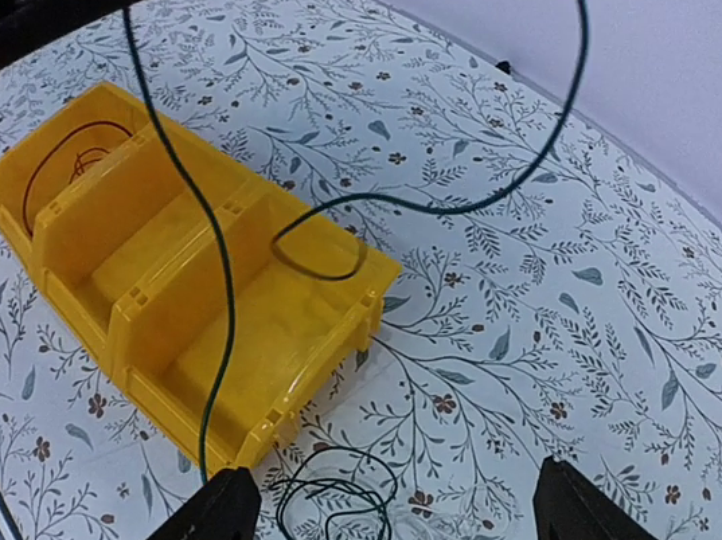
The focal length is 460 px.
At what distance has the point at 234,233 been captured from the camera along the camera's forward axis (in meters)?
0.31

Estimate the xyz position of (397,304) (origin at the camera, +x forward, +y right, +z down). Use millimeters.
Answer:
(362, 29, 27)

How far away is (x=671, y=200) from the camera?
17.21 inches

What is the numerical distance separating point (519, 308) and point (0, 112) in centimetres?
70.0

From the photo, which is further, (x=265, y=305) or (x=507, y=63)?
(x=507, y=63)

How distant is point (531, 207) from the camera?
419 mm

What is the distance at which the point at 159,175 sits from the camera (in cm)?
36.7

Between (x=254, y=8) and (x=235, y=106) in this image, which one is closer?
(x=235, y=106)

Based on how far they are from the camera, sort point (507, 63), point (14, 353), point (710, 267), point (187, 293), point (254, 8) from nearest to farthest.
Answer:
point (187, 293) → point (14, 353) → point (710, 267) → point (507, 63) → point (254, 8)

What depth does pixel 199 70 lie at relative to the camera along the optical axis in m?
0.52

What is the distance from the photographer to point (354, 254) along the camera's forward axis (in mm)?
297

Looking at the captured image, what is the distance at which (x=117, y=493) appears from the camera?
0.27 meters

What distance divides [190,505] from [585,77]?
591mm

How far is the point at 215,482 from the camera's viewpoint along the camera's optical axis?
3.39 inches

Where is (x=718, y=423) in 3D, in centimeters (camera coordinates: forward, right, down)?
(30.5, 31.5, 14.1)

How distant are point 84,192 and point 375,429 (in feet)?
0.93

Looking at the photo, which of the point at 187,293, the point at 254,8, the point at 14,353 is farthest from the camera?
the point at 254,8

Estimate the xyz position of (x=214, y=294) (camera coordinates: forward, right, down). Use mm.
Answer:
(327, -108, 19)

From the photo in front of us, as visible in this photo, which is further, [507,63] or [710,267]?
[507,63]

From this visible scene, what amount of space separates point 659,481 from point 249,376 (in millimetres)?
332

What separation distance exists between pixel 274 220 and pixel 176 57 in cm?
37.0

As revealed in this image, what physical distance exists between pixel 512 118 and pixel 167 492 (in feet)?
1.64

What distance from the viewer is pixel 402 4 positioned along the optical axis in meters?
0.63
